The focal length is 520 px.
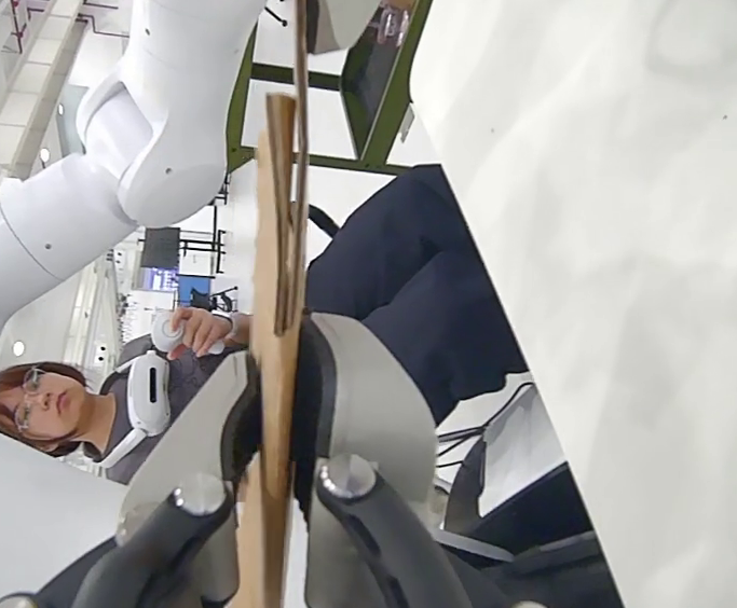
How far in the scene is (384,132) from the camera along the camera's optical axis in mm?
986

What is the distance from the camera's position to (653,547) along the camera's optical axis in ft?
0.86

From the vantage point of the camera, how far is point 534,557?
0.79m

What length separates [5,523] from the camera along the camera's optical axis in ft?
0.99

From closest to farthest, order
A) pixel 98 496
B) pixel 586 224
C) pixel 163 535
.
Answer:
pixel 163 535 < pixel 586 224 < pixel 98 496

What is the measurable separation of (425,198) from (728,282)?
1.788 feet

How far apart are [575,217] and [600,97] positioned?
0.07 metres

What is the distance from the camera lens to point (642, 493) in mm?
272

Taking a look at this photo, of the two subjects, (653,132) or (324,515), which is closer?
(324,515)

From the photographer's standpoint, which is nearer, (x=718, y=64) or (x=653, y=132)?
(x=718, y=64)

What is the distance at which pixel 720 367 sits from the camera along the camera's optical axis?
23.9 centimetres

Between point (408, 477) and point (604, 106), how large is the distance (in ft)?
0.95

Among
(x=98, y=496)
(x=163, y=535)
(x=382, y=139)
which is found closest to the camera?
(x=163, y=535)

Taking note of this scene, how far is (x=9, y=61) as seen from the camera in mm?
5764

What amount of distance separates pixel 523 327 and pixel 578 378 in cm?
6.4

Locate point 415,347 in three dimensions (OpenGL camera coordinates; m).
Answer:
(0.057, -0.056, -0.701)

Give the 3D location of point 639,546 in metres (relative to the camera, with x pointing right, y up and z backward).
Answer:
(0.139, -0.124, -0.270)

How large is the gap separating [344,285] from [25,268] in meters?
0.50

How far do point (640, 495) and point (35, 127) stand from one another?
689.9 centimetres

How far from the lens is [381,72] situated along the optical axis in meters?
1.02

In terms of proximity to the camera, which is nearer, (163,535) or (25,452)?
(163,535)

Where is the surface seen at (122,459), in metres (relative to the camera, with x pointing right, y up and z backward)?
(-0.474, -0.293, -0.906)

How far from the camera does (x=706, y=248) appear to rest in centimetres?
25.0
